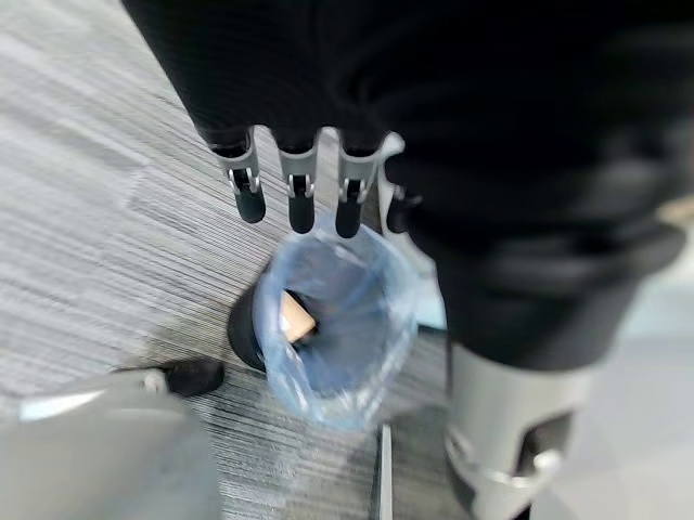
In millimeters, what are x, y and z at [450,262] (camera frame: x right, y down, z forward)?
(18, -3, 62)

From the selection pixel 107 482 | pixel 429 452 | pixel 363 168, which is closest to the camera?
pixel 363 168

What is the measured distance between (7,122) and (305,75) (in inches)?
27.14

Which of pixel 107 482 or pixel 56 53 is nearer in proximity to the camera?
pixel 107 482

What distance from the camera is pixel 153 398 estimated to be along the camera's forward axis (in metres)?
0.307

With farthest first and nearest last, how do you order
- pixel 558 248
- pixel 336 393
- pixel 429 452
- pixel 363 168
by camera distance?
1. pixel 429 452
2. pixel 336 393
3. pixel 363 168
4. pixel 558 248

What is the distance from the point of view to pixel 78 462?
0.214m

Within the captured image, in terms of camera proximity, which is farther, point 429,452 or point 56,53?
point 429,452

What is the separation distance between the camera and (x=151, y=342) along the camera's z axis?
0.547m

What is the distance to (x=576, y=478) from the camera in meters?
0.763

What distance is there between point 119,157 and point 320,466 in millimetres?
650

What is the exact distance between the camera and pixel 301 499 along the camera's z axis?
629 millimetres

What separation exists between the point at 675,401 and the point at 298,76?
93.3cm

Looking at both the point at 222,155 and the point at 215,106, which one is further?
the point at 222,155

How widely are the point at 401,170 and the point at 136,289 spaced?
0.603 m

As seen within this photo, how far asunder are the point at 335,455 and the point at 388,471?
0.115 m

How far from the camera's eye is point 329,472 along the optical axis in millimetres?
661

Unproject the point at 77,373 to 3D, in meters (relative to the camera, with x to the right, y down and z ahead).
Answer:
(-0.404, 0.137, 0.499)

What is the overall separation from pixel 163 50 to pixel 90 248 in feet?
1.938

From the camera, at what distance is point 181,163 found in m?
0.605

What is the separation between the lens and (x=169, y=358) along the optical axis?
558 millimetres

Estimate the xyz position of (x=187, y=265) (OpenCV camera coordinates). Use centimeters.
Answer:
(-28.7, -2.3, 58.7)

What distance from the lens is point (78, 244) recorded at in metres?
0.520
